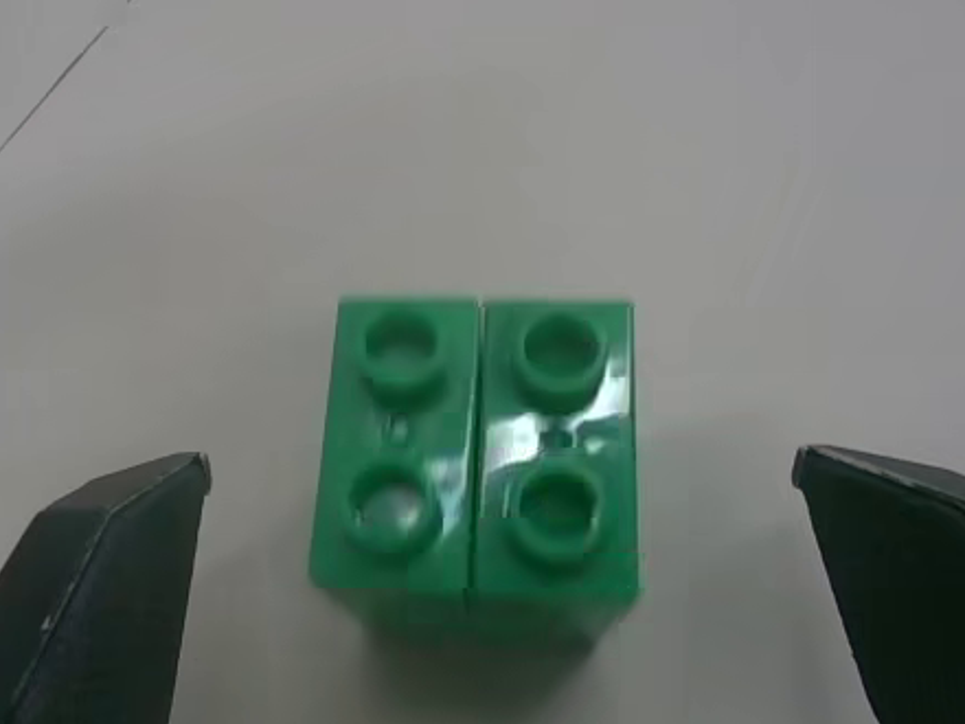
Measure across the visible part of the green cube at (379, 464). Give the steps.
Actual size ≈ 1.7 cm
Opposite edges: (323, 462), (472, 468)
Apparent size = √((472 - 323)² + (468 - 462)²) = 149 px
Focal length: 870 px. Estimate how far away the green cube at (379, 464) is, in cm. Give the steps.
Depth = focal length · actual size / apparent size = 870 · 1.7 / 149 = 9.9 cm
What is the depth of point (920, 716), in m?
0.075
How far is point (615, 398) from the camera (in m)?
0.097
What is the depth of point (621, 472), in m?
0.095
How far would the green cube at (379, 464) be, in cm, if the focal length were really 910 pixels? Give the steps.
Depth = focal length · actual size / apparent size = 910 · 1.7 / 149 = 10.4 cm
